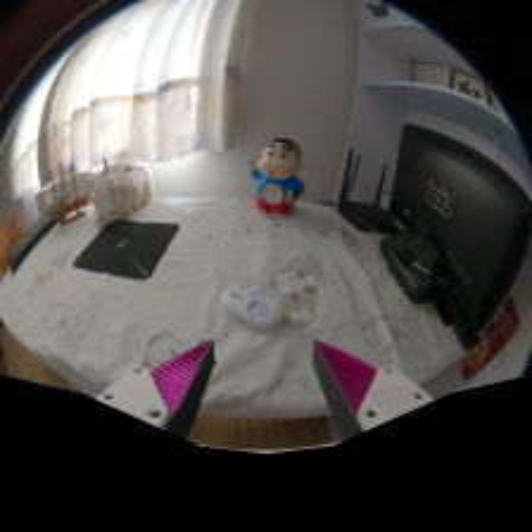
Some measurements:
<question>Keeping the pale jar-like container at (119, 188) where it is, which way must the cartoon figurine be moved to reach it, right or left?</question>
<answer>Left.</answer>
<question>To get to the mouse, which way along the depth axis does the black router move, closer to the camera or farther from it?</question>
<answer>Closer.</answer>
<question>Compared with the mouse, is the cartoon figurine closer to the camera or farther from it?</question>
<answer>Farther.</answer>
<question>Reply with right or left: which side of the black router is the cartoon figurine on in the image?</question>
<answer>Left.</answer>
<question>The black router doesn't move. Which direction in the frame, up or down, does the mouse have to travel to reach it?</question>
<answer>Up.</answer>
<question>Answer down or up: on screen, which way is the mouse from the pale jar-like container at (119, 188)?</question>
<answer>Down.</answer>
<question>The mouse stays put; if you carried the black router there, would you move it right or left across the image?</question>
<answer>Left.</answer>
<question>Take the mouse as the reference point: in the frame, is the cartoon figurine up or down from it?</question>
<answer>Up.</answer>
